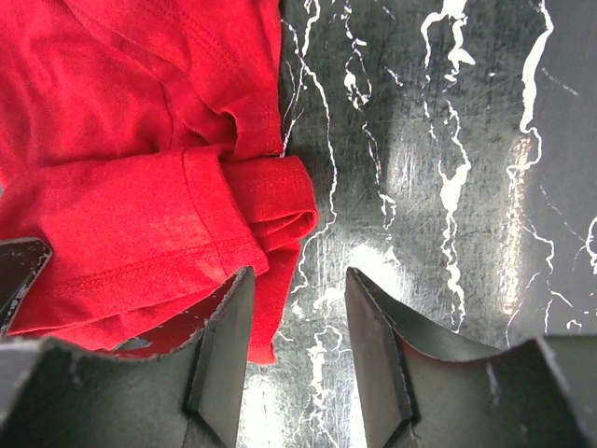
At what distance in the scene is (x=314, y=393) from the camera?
10.60 inches

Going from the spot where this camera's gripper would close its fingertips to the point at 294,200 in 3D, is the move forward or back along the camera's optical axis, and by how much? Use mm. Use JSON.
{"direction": "forward", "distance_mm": 36}

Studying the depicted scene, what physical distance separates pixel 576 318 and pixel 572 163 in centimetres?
10.0

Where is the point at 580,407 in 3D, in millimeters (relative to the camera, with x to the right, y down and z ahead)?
(23, 15, 30)

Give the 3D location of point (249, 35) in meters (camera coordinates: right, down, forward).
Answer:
(-0.027, -0.098, 0.184)

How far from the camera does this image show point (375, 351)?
0.09 metres

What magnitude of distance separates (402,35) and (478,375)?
0.614 feet

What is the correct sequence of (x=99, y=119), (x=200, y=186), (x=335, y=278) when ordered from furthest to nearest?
(x=335, y=278)
(x=99, y=119)
(x=200, y=186)

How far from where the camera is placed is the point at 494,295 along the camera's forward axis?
228 mm

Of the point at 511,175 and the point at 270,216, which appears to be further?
the point at 511,175

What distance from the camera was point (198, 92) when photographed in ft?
0.61

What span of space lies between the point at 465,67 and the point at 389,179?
6.9cm

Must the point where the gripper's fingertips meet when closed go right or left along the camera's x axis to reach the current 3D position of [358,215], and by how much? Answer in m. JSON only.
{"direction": "right", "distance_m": 0.036}

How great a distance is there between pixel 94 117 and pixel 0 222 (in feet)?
0.24

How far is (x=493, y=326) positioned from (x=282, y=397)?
6.22 inches

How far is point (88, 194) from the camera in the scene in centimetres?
18.6

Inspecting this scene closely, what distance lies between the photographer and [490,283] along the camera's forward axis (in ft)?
0.74

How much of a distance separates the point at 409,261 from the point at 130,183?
0.541 ft

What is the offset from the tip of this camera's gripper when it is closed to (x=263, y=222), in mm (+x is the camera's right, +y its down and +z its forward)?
(-18, -22, 38)

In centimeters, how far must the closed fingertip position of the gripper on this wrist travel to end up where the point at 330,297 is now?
9.8

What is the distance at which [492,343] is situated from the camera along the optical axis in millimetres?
239

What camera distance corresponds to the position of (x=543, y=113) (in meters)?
0.19

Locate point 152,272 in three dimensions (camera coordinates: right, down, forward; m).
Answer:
(-0.079, 0.023, 0.191)

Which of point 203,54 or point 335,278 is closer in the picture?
point 203,54

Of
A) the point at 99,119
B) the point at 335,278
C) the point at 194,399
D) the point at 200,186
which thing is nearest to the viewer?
the point at 194,399

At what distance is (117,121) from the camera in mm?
197

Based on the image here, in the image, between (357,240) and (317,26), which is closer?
(317,26)
